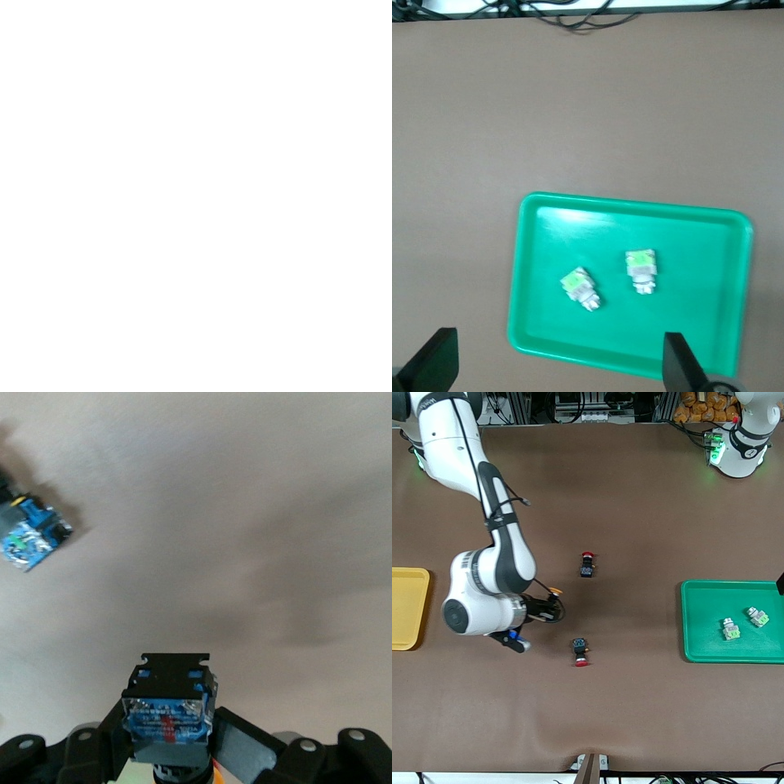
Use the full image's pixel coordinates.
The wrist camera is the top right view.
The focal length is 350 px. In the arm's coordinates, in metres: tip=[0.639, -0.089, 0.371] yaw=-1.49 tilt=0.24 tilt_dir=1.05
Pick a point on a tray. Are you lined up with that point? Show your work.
Tray: pixel (716, 270)
Where the gripper would land: (626, 272)
Error right in the picture ≈ 0.131 m
Error up in the picture ≈ 0.002 m
Picture right, in the arm's axes = (cos(yaw), sin(yaw)) = (cos(-1.49), sin(-1.49)) = (0.081, -0.997)
Picture up, in the arm's axes = (-sin(yaw), cos(yaw)) = (0.997, 0.081)
Move = error right × picture right + error up × picture up = 0.131 × (0.081, -0.997) + 0.002 × (0.997, 0.081) = (0.013, -0.130) m
New position = tip + move = (0.639, -0.089) + (0.013, -0.130) = (0.652, -0.219) m
Distance to move = √(0.013² + (-0.130)²) = 0.131 m
Lined up (within 0.02 m)? 0.131 ≥ 0.02, so no
